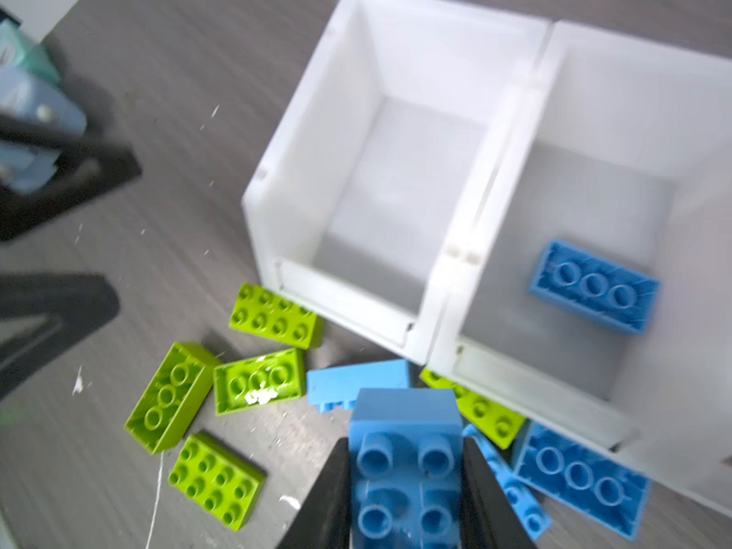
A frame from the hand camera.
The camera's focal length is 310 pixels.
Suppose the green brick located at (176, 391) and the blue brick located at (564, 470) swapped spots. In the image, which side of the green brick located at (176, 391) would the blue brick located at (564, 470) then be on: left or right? left
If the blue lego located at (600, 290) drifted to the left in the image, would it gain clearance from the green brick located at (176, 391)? no
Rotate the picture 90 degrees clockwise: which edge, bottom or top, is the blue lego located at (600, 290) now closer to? bottom
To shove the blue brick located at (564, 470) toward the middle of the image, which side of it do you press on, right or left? right
